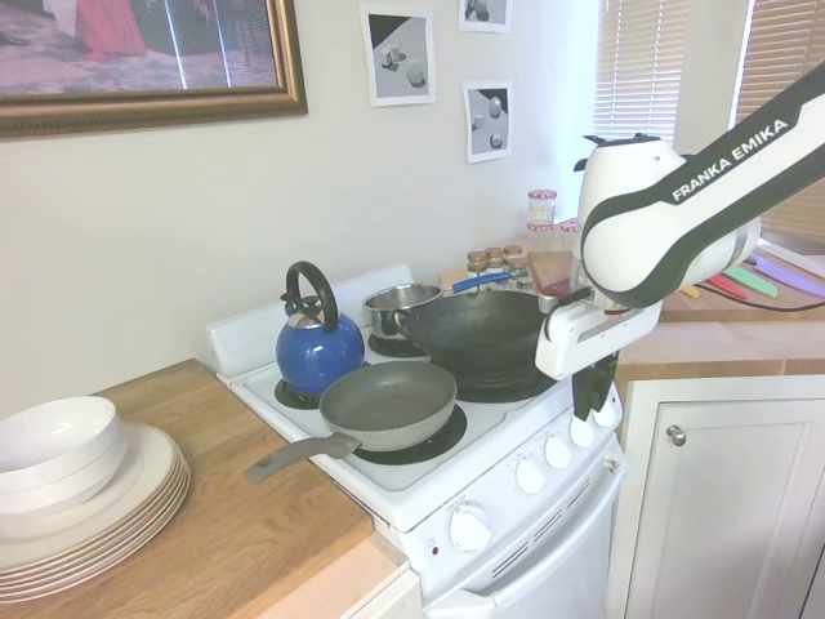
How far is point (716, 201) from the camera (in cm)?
36.8
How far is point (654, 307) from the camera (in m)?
0.643
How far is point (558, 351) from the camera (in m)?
0.558
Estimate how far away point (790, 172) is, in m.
0.332
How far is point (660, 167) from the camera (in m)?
0.492
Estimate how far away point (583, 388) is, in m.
0.639
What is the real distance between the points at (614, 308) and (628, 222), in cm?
18.4
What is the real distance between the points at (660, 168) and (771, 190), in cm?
16.1
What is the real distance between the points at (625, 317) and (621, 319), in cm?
0.8
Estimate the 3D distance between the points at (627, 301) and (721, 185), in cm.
12.3
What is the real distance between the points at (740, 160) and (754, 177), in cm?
1.5
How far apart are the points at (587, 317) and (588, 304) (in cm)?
2.1
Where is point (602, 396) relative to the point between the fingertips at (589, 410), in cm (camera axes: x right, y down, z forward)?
1.3, -2.1, -1.1
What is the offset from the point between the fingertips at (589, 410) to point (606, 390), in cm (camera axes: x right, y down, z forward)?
1.7, -3.0, -1.5
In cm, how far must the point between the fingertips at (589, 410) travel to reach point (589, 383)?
6.4
